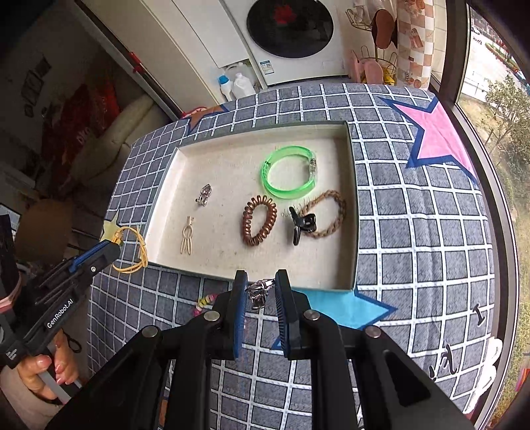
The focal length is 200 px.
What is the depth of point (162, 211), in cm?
31.2
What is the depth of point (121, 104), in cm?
105.4
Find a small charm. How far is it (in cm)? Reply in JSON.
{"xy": [204, 194], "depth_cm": 29.1}
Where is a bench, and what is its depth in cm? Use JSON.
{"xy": [414, 232], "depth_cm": 18.1}
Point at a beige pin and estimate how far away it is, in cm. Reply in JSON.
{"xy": [187, 236], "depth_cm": 28.6}
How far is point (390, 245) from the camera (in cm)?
19.0
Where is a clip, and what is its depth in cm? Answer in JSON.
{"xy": [259, 293], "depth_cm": 13.0}
